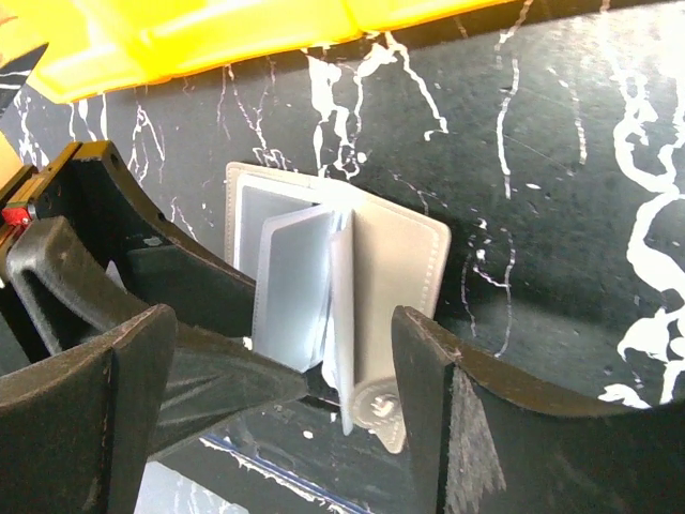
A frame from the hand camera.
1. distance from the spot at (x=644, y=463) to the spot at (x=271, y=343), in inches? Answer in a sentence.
The spot at (x=271, y=343) lies at a distance from the spot at (x=644, y=463) of about 7.2 in.
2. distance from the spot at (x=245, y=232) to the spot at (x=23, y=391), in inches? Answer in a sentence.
The spot at (x=23, y=391) lies at a distance from the spot at (x=245, y=232) of about 7.5 in.
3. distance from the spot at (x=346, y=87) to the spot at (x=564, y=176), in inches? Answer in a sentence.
The spot at (x=564, y=176) lies at a distance from the spot at (x=346, y=87) of about 4.2 in.
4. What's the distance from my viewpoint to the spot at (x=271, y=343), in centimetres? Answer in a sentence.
The range from the camera to the spot at (x=271, y=343) is 21.8 cm.
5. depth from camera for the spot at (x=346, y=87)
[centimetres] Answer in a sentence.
The distance between the lens and the spot at (x=346, y=87) is 22.7 cm.
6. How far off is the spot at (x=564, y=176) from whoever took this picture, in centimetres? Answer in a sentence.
The spot at (x=564, y=176) sits 18.8 cm from the camera.
